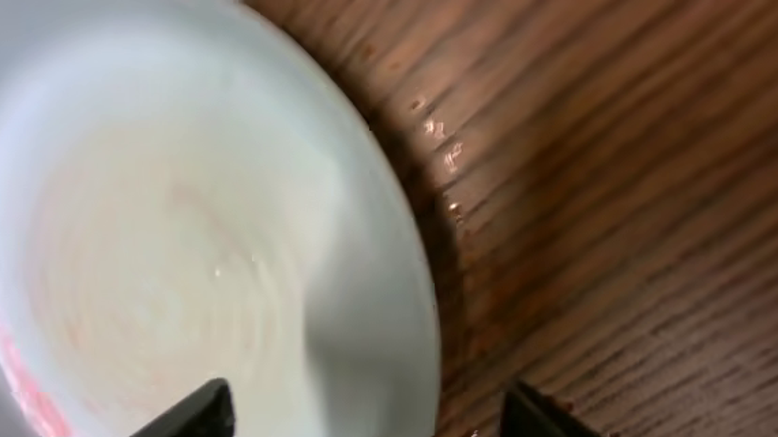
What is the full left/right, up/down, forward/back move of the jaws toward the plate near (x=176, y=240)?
2.2 in to the left / 0.7 in up / 1.8 in forward

